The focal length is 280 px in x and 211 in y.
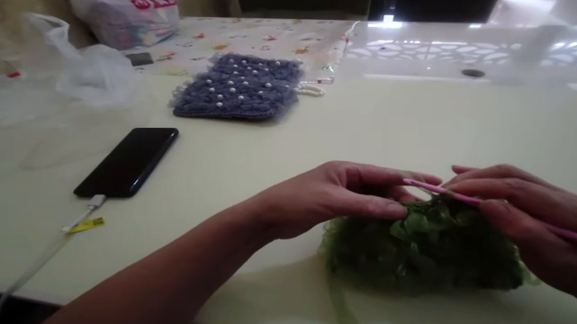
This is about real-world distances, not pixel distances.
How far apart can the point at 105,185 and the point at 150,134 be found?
134mm

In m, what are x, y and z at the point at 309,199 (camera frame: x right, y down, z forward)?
(0.017, 0.036, 0.207)

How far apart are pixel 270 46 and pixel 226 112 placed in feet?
1.59

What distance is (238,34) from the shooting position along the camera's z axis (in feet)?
3.12

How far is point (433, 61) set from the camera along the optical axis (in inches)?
185.80

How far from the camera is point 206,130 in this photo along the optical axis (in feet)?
1.62

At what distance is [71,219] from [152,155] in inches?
5.49

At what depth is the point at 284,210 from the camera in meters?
0.21

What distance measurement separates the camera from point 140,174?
417 millimetres

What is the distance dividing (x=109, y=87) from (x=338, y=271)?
1.692ft

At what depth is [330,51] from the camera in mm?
765

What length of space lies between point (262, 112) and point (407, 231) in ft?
1.20

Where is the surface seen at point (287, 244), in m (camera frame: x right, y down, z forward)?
(0.002, 0.111, 0.298)

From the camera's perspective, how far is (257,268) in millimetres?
297

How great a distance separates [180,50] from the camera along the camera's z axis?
2.795 ft

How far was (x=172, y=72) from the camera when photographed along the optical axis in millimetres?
713

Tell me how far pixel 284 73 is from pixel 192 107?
0.712ft

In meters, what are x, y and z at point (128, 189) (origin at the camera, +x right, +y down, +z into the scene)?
(-0.208, 0.047, 0.400)
